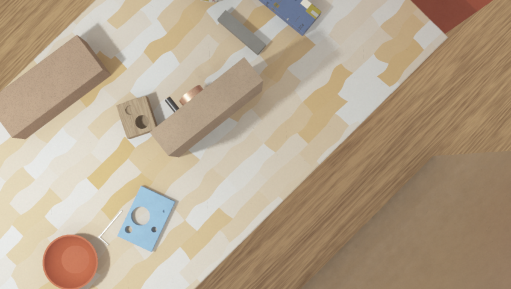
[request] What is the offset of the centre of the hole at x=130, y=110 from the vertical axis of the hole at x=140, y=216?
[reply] about 18.8 centimetres
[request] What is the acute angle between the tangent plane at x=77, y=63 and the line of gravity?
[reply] about 90°
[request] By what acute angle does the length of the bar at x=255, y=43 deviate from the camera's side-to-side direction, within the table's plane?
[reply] about 41°
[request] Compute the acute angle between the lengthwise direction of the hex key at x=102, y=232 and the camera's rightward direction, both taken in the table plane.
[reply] about 50°
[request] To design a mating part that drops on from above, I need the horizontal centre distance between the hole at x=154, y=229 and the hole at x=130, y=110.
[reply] about 21.5 centimetres
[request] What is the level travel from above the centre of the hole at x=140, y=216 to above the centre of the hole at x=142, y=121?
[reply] about 16.7 centimetres
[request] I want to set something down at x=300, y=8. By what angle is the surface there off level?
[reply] about 0°
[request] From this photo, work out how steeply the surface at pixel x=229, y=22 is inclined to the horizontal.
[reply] about 0°
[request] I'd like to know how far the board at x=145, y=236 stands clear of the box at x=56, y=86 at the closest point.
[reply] about 19.3 centimetres
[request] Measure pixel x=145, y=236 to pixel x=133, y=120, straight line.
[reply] about 20.6 centimetres
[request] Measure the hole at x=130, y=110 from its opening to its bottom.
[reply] about 0.4 centimetres
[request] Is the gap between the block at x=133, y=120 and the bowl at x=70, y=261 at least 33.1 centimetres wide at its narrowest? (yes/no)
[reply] no
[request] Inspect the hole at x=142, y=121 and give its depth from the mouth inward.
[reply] about 1.8 centimetres
